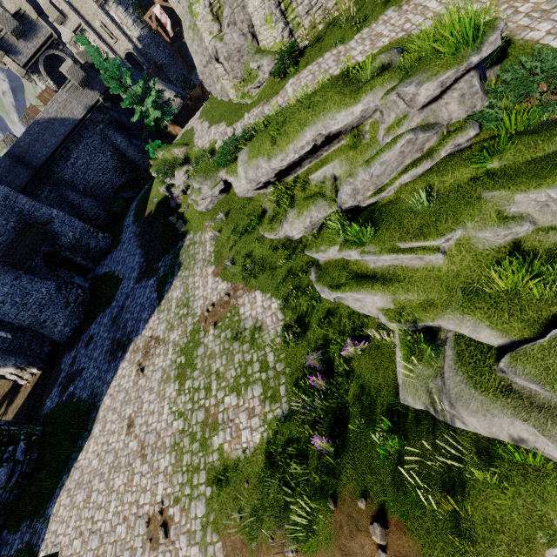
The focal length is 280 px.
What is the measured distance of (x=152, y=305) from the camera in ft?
55.6

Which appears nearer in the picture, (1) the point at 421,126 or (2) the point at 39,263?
(1) the point at 421,126

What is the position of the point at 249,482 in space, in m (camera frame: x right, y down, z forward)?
(-0.88, 6.15, 8.40)

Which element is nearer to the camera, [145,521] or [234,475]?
[234,475]

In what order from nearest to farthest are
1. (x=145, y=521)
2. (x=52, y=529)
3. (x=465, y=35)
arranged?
(x=465, y=35) < (x=145, y=521) < (x=52, y=529)

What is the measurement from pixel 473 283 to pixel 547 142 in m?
3.05

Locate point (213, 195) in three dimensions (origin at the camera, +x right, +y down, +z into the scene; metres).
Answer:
(-3.73, -4.78, 16.02)

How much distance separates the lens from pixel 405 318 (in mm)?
6168

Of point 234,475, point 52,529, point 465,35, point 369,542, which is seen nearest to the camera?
point 369,542

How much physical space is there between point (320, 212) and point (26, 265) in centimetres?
2564

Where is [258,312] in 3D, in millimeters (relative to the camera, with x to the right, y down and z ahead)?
(-814, 1393, 11578)

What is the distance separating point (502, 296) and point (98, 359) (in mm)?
21209

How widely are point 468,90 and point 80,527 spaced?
2001cm

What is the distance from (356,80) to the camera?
8.14 meters

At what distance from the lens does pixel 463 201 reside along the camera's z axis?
584cm

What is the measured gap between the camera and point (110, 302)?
2172 centimetres

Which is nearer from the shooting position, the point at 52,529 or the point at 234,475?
the point at 234,475

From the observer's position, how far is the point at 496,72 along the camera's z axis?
697cm

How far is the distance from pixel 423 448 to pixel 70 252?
104 ft

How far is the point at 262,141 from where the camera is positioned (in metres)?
11.2

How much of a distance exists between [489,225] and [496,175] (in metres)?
1.18

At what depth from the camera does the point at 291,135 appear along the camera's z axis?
390 inches

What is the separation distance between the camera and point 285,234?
40.9ft
